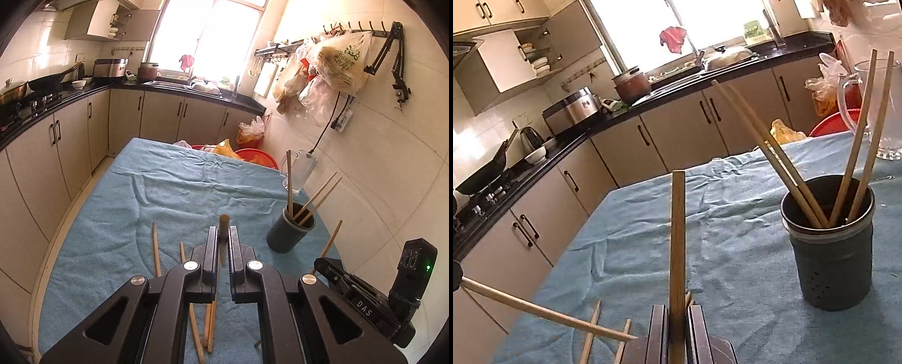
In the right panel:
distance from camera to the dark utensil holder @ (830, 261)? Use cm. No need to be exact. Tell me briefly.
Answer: The dark utensil holder @ (830, 261) appears at a camera distance of 21 cm.
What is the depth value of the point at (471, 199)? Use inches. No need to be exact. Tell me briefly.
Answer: From the viewpoint of this photo, the point at (471, 199) is 50 in away.
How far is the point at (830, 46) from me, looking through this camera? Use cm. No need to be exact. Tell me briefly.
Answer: Relative to the camera, the point at (830, 46) sits at a depth of 119 cm.
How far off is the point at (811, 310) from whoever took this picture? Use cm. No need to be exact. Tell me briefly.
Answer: In camera coordinates, the point at (811, 310) has a depth of 25 cm.
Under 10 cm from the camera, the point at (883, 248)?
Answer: Nope.
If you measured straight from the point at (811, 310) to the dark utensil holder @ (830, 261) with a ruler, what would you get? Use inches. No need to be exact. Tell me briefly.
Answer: As the crow flies, the point at (811, 310) to the dark utensil holder @ (830, 261) is 3 in.
